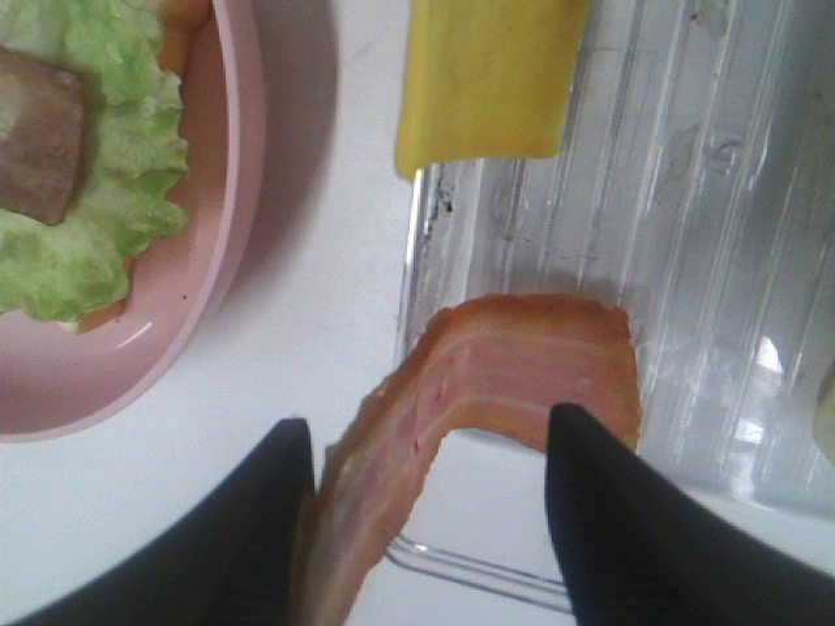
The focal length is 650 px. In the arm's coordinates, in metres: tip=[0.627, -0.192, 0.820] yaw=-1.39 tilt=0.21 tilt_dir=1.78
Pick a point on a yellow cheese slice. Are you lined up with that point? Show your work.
Yellow cheese slice: at (491, 80)
Spot straight below the gripper: (438, 395)
Offset right in the picture ≈ 0.006 m
Offset up in the picture ≈ 0.064 m
Picture right, in the arm's axes = (cos(yaw), sin(yaw)) = (cos(-1.39), sin(-1.39)) = (0.180, -0.984)
Picture up, in the arm's axes = (-sin(yaw), cos(yaw)) = (0.984, 0.180)
Move = offset right × picture right + offset up × picture up = 0.006 × (0.180, -0.984) + 0.064 × (0.984, 0.180) = (0.064, 0.006) m
Target = tip + move = (0.627, -0.192) + (0.064, 0.006) = (0.691, -0.186) m
Length of the move = √(0.064² + 0.006²) = 0.064 m
Lined up (within 0.02 m)? 0.064 ≥ 0.02, so no
